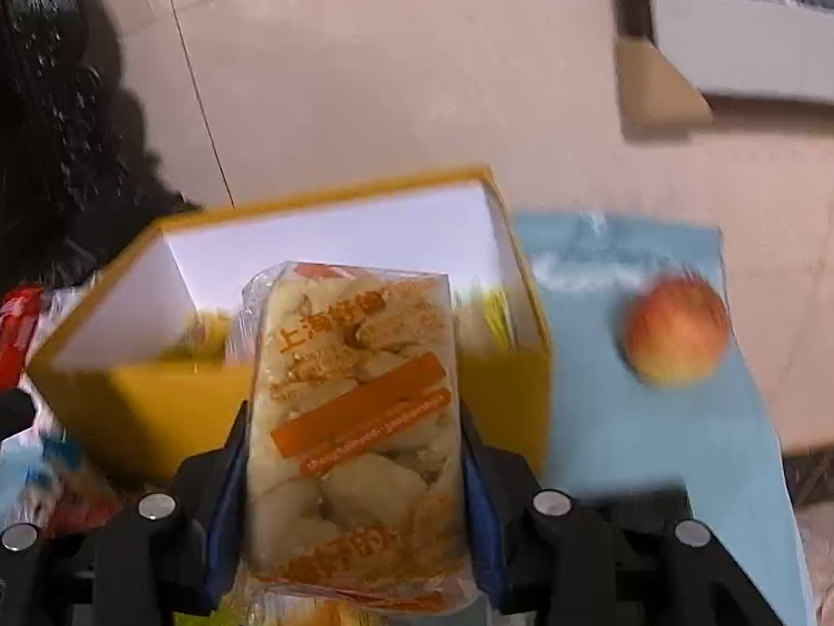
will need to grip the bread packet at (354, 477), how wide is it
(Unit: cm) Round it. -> Approx. 4 cm
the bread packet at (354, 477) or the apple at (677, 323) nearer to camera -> The bread packet
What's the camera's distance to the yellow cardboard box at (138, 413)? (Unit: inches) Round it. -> Approx. 10 in
